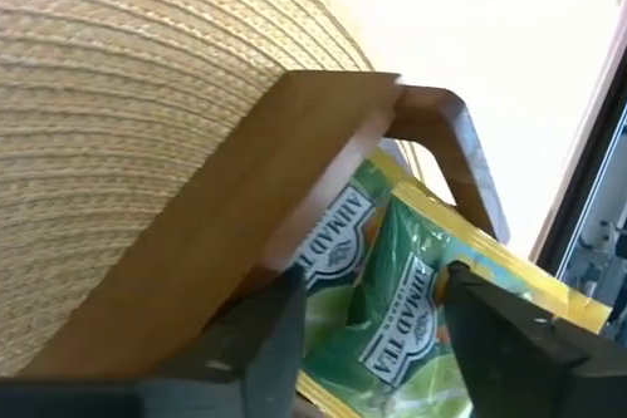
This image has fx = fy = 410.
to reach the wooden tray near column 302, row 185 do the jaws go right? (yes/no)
No.
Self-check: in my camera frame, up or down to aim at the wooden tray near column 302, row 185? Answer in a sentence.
Judging by the wrist camera, the tool tip reaches alignment with the wooden tray near column 302, row 185 by moving up.
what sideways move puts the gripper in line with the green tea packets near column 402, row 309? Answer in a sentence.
Compared with the fingertips, the green tea packets near column 402, row 309 sit off to the side by 0.005 metres to the right.
